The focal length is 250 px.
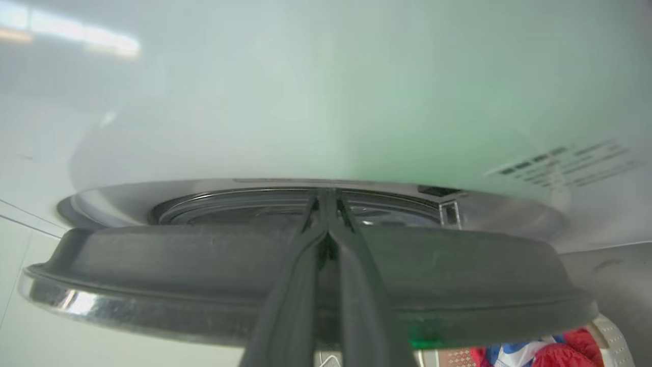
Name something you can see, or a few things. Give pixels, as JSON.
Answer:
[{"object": "door", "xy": [178, 260]}]

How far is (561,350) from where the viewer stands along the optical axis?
362mm

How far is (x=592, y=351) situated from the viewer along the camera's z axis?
336 mm
